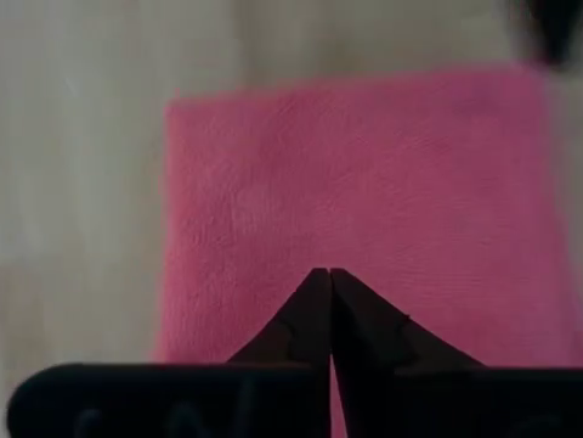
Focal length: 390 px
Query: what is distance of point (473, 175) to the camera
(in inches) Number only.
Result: 6.7
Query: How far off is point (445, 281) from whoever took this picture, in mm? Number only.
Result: 164
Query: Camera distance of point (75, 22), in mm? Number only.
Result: 196
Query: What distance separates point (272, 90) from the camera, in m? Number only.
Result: 0.182
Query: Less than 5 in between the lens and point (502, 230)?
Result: no
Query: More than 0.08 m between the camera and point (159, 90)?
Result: yes
